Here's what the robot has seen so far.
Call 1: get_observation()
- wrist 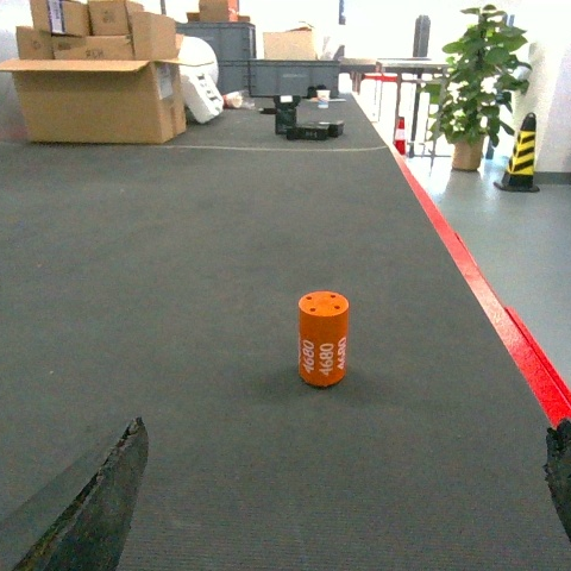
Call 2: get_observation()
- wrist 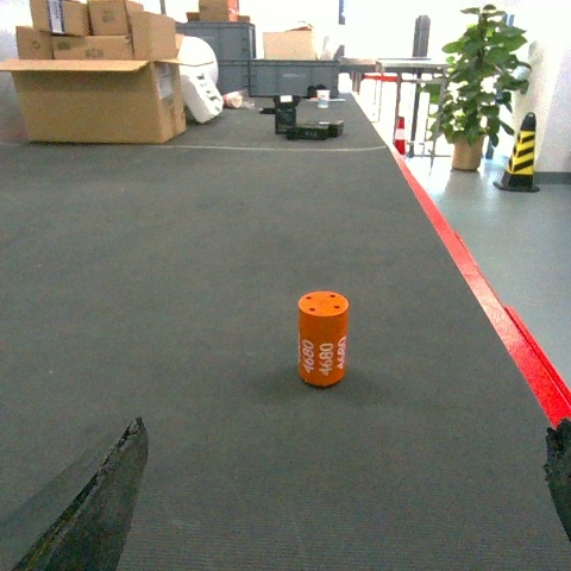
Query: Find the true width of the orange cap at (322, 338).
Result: Roughly 42 mm.
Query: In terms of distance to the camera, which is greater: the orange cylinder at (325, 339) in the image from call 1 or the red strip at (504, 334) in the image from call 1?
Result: The red strip sits farther back.
